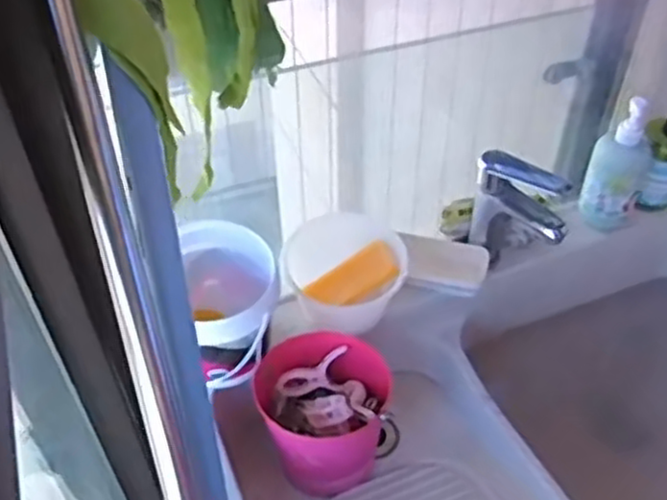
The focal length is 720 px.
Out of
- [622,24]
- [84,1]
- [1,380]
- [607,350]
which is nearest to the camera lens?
[1,380]

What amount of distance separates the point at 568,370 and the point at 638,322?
0.126m

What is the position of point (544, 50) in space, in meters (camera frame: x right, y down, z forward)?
(0.316, -0.299, 1.078)

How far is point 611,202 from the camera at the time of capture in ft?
3.223

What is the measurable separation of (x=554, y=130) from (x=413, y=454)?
0.575 metres

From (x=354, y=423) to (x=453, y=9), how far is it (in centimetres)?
55.6

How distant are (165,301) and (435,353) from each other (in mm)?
527

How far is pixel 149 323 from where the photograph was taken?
49.7 centimetres

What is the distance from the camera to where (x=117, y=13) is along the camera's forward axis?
0.482 metres

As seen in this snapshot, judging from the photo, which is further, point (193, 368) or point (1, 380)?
point (193, 368)

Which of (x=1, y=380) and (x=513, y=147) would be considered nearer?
(x=1, y=380)

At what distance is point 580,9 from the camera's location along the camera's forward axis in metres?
1.042

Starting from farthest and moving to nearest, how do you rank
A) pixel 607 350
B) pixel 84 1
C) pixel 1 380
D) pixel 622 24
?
1. pixel 607 350
2. pixel 622 24
3. pixel 84 1
4. pixel 1 380

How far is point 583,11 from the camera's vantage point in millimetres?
1046

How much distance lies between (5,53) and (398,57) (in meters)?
0.550

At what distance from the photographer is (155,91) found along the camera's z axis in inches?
19.78

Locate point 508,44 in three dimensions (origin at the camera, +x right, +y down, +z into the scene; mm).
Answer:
(253, -298, 1043)

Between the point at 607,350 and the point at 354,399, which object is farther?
the point at 607,350

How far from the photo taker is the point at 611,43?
994 mm

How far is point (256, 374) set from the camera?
0.830 meters

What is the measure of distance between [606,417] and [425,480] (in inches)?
14.43

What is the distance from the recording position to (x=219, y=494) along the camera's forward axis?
1.759 ft

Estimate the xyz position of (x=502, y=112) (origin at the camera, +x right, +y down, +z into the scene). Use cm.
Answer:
(26.1, -21.2, 110.9)
